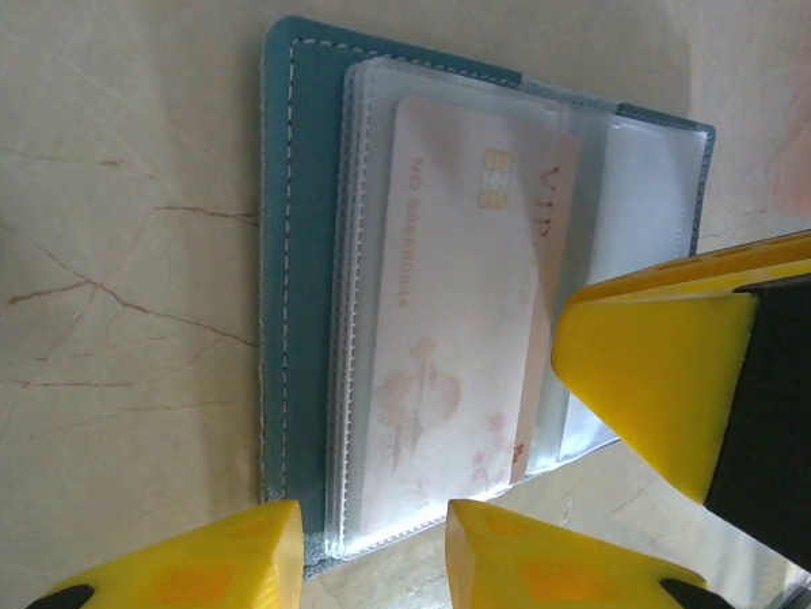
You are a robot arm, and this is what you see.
### Say the depth of the pale pink credit card. Tell me briefly.
Looks like 10.6 cm.

### Gripper needs to go left or right to reach the pale pink credit card? Answer in a sentence.
I'm going with right.

